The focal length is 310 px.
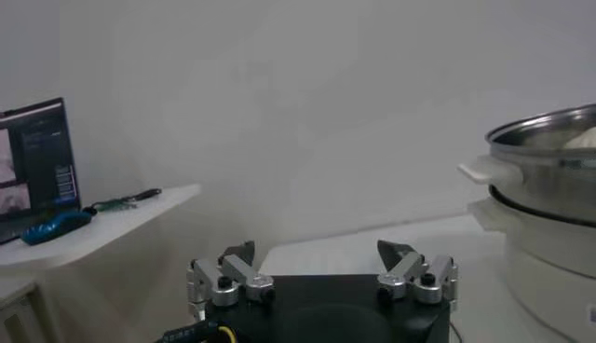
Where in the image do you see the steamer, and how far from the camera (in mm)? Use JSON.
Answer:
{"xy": [548, 187], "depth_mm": 297}

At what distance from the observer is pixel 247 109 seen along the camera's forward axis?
729mm

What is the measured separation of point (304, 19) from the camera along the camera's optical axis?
0.667 meters

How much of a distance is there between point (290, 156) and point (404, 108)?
11.09 inches

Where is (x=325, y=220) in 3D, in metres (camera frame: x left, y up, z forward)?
(-0.060, -0.113, 0.756)

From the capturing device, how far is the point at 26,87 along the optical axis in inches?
32.09

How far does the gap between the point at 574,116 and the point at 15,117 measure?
1.067 m

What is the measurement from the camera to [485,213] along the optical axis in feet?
1.230

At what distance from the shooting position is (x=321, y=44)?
0.673 meters

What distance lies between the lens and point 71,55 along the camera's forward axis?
0.774m

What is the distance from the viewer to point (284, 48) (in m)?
0.687

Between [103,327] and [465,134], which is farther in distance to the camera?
[103,327]

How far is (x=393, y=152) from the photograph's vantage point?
69.8 centimetres

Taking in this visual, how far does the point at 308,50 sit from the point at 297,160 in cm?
25.0

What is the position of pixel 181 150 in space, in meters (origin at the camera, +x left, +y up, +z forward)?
(0.306, 0.061, 0.779)

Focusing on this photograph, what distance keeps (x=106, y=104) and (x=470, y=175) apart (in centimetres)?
84.5

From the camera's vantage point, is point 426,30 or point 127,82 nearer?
point 426,30

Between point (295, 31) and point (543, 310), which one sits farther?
point (295, 31)
